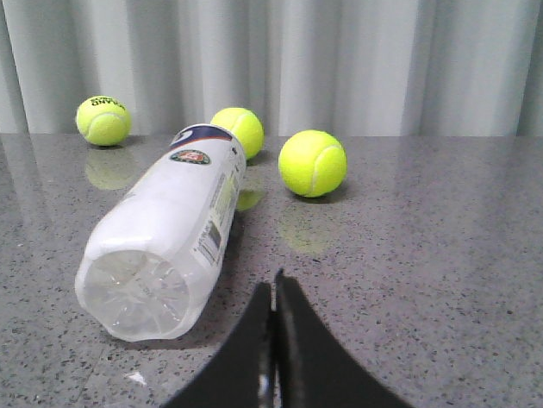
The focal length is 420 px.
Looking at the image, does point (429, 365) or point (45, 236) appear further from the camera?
point (45, 236)

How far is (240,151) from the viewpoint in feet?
1.24

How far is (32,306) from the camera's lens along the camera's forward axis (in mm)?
267

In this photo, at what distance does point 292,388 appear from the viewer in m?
0.07

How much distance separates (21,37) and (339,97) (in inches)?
18.13

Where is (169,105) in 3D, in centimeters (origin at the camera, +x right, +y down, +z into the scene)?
(-15.9, -15.3, 66.0)

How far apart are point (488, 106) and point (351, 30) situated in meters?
0.24

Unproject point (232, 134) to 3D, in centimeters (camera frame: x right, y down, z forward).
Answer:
(-3.5, -6.1, 37.6)

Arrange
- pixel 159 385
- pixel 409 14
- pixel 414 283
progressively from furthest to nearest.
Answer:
pixel 409 14, pixel 414 283, pixel 159 385

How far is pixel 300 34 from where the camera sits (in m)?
0.58

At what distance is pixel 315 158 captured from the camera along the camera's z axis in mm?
391

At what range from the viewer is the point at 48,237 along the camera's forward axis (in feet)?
1.14

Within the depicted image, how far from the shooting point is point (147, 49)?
610 millimetres

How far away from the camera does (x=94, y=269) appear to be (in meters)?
0.21

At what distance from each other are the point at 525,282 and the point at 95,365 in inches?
10.99

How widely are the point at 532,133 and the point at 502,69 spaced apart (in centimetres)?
12.3

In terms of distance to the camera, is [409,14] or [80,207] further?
[409,14]

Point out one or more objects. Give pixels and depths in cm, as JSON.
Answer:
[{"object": "can", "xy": [172, 231], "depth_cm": 21.9}, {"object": "ball", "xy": [312, 162], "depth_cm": 39.1}]
